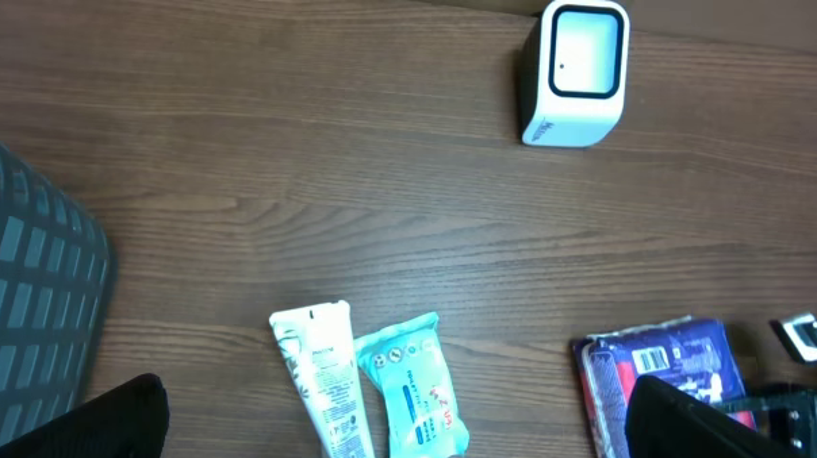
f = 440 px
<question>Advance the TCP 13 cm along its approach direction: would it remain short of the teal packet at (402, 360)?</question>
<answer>Yep</answer>
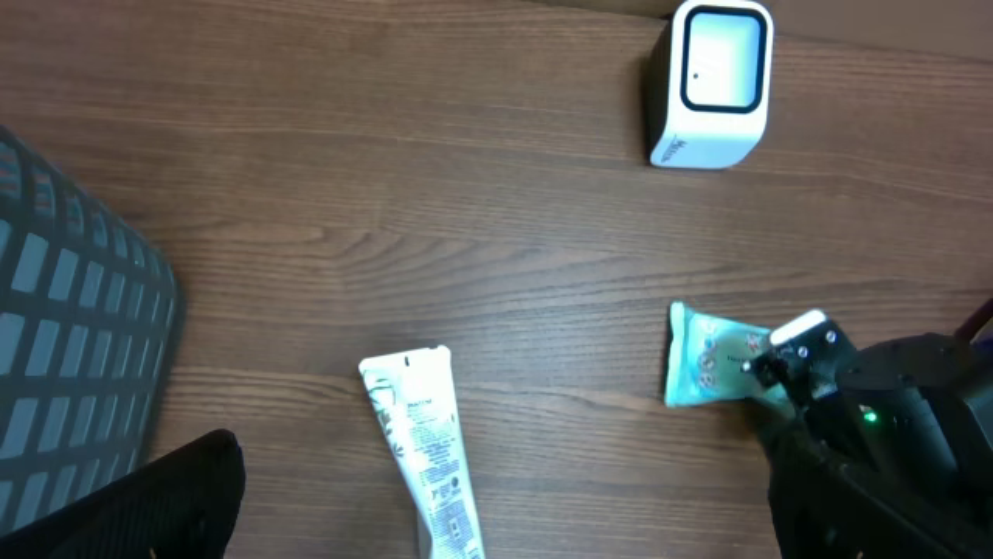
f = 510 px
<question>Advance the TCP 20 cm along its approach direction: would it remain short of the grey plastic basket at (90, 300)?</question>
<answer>Nope</answer>
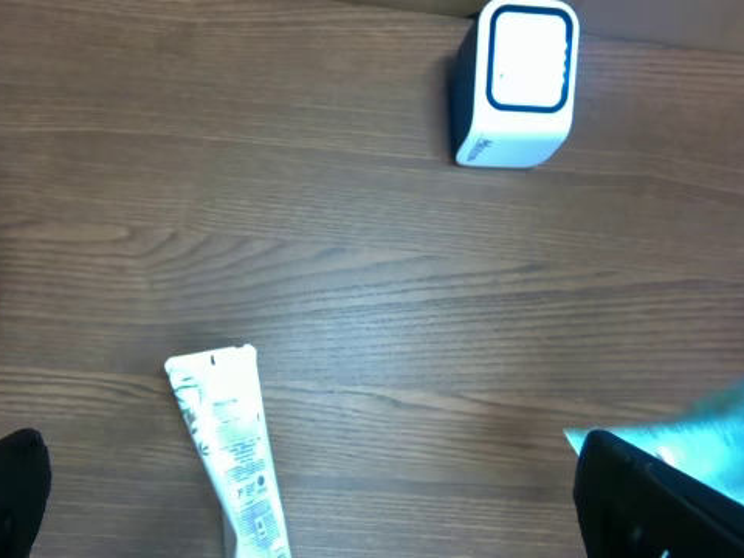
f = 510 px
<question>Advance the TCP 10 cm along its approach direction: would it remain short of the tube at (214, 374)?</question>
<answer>Yep</answer>
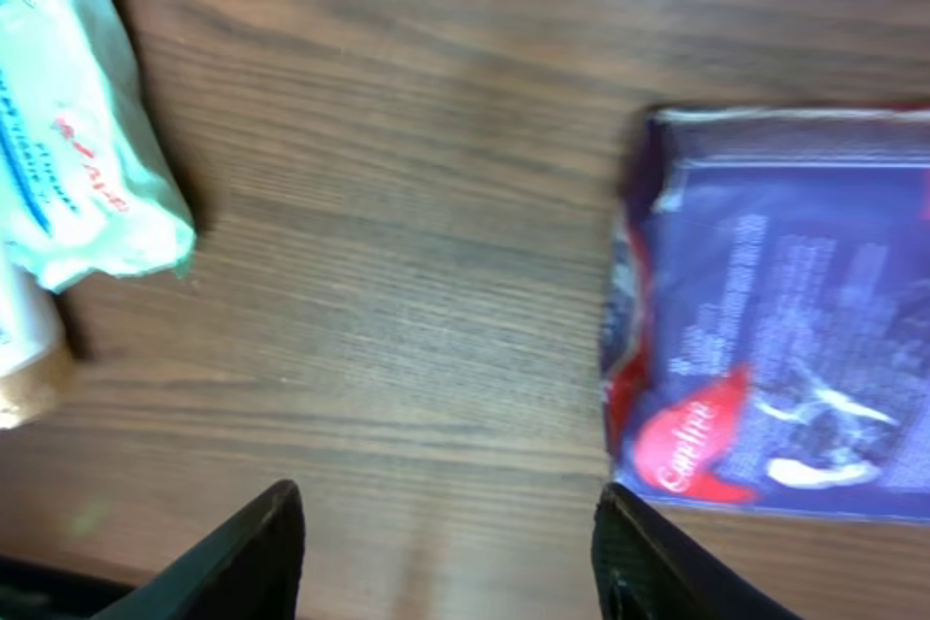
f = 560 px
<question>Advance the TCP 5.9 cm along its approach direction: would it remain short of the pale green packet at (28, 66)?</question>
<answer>Yep</answer>
